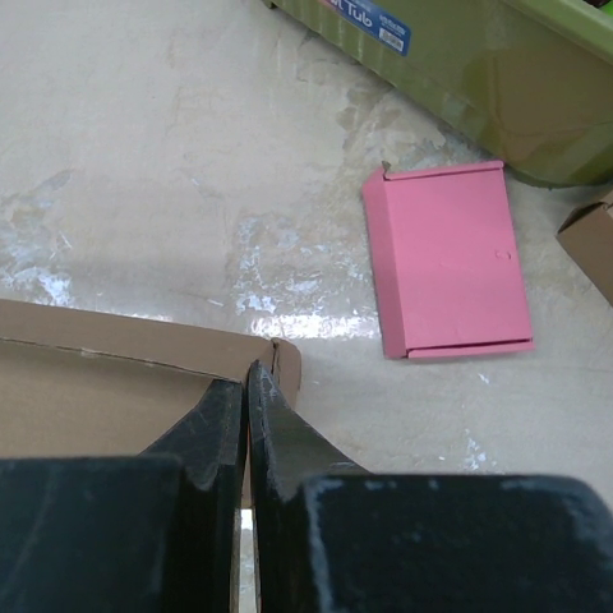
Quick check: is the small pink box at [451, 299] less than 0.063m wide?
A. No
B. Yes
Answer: A. No
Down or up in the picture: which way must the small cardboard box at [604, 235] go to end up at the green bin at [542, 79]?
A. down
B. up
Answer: B. up
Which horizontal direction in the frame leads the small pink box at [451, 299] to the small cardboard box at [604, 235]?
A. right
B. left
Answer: A. right
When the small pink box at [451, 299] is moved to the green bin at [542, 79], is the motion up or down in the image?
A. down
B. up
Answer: B. up
